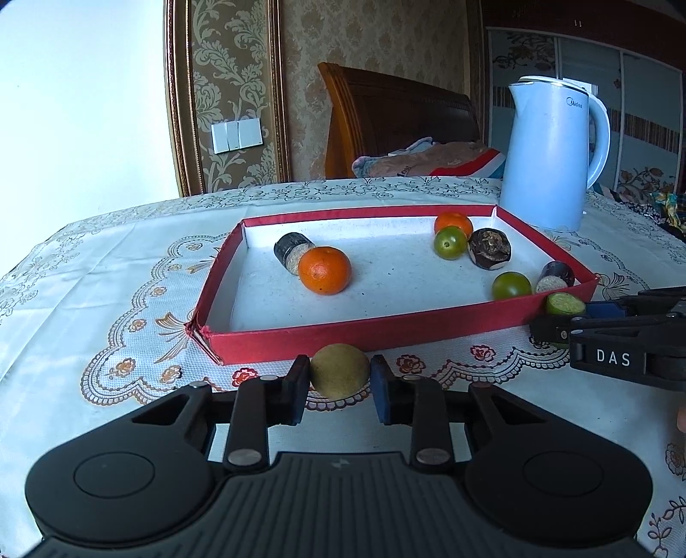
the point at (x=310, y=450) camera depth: 0.15 m
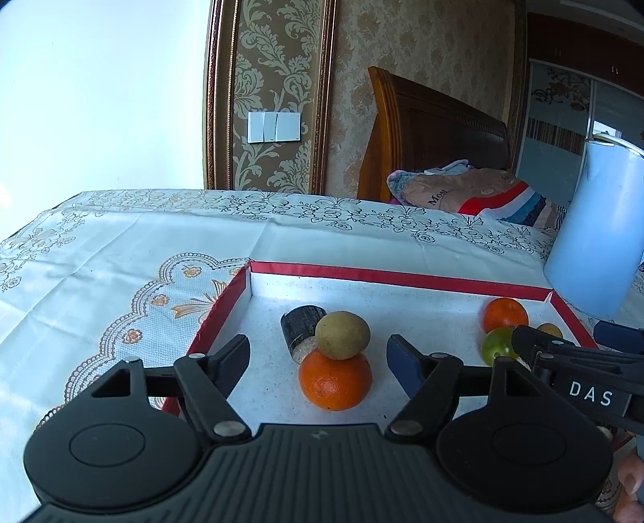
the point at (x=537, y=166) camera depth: 2.67 m
